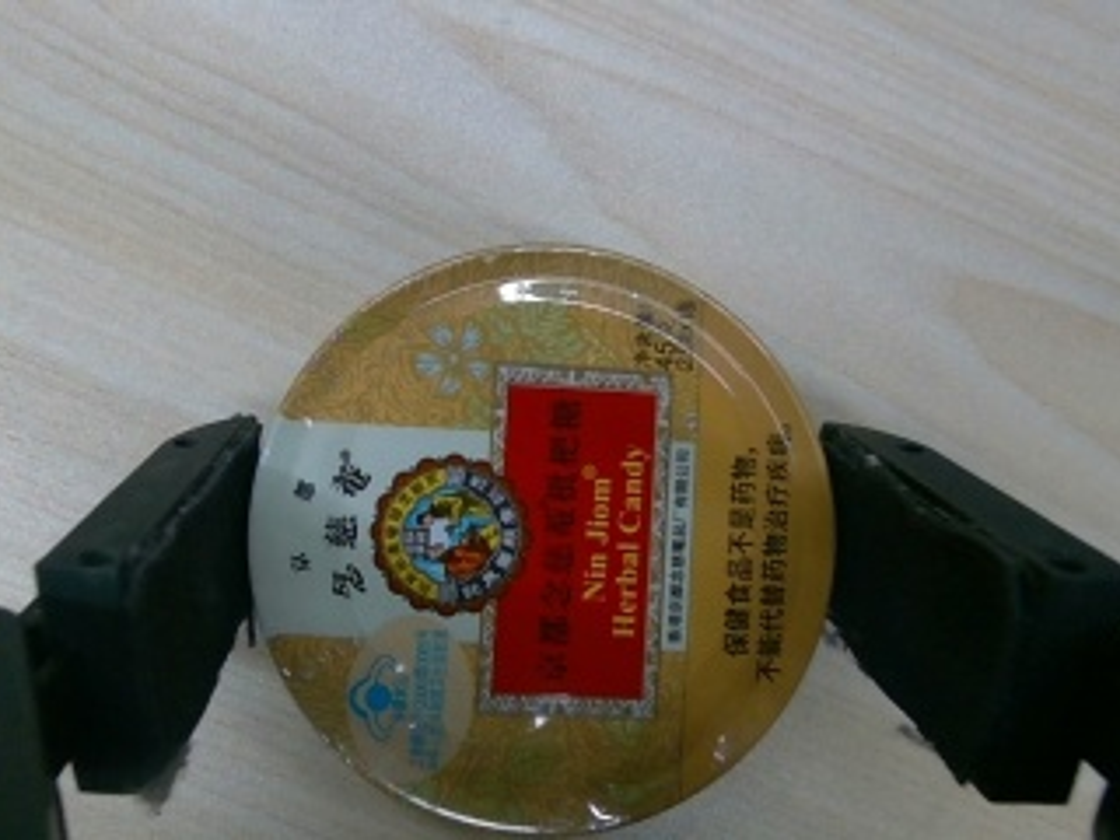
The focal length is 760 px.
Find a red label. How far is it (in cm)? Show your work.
Position in the image: (579, 428)
Edges: (567, 694), (583, 390)
Size in the image = sqrt((583 - 567)^2 + (694 - 390)^2) = 304 px
Physical size ≈ 3.1 cm
Depth = focal length * physical size / size in the image = 760 * 3.1 / 304 = 7.8 cm
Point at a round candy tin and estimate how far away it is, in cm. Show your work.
Position in the image: (544, 533)
Edges: (253, 540), (831, 540)
Size in the image = 831 - 253 = 578 px
Physical size ≈ 6.0 cm
Depth = focal length * physical size / size in the image = 760 * 6.0 / 578 = 7.9 cm
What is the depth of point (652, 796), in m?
0.078
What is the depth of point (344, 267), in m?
0.115
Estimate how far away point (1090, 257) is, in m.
0.121
